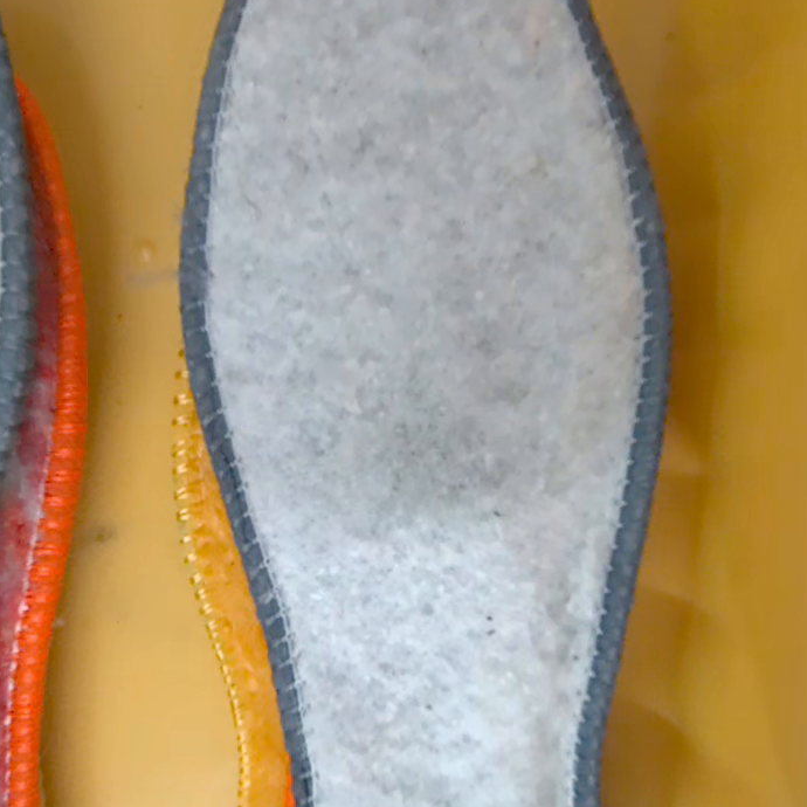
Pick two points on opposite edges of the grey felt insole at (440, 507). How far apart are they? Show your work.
True size ≈ 7.2 cm
Edges: (229, 507), (646, 507)
Size in the image = 646 - 229 = 417 px
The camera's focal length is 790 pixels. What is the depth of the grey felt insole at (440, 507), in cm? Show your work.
Distance from the camera = focal length · true size / size in the image = 790 · 7.2 / 417 = 13.6 cm
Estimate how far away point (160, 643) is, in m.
0.170
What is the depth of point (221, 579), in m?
0.158
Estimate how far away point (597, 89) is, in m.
0.133
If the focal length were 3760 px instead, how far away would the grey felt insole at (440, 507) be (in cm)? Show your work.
Distance from the camera = focal length · true size / size in the image = 3760 · 7.2 / 417 = 64.9 cm
